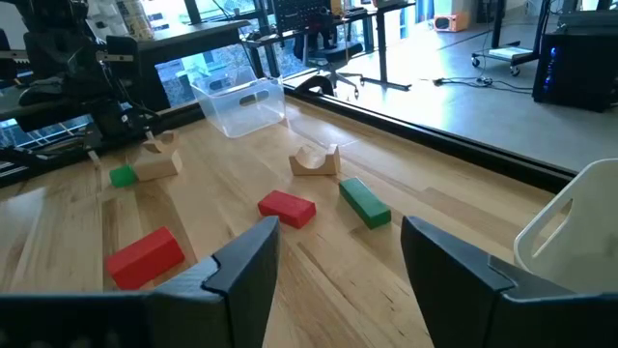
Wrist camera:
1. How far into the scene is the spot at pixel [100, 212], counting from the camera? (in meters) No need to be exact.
0.4 m.
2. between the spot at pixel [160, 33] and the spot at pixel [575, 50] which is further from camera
The spot at pixel [575, 50].
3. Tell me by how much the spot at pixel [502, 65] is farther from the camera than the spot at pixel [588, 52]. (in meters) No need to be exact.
1.2 m.
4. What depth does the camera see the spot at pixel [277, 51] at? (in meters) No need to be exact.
3.6 m.
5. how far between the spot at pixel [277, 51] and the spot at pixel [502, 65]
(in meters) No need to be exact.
2.5 m.
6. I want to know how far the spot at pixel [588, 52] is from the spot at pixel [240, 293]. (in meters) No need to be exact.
2.9 m.
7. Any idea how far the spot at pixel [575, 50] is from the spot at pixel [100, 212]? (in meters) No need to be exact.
2.9 m.
